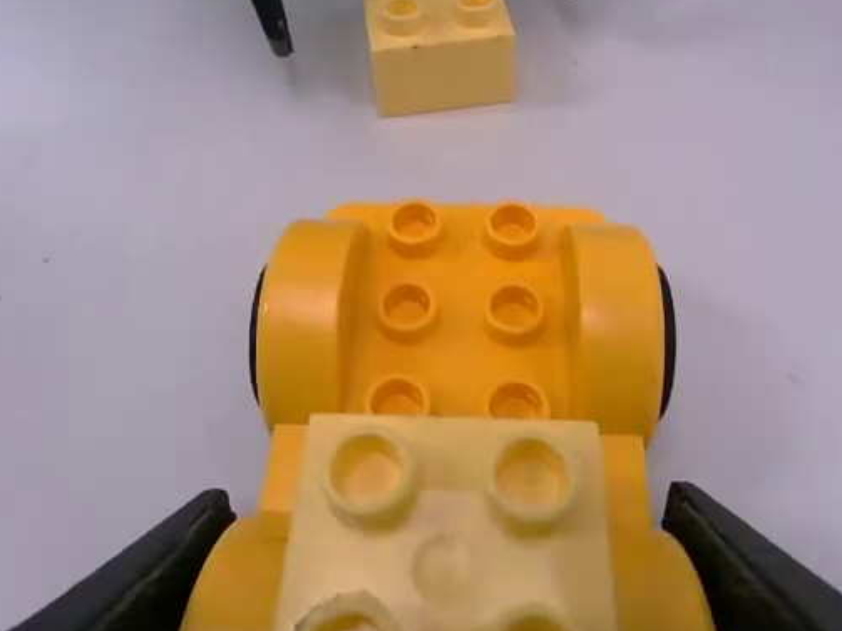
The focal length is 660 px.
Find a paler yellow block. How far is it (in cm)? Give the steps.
Pixel: (437, 24)
Opposite edges: (369, 39), (509, 22)
Size in the image = √((509 − 369)² + (39 − 22)²) = 141 px
Physical size ≈ 3.1 cm
Depth = focal length × physical size / size in the image = 660 × 3.1 / 141 = 14.5 cm
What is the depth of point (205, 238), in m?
0.138
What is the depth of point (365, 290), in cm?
10.1
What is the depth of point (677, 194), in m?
0.140
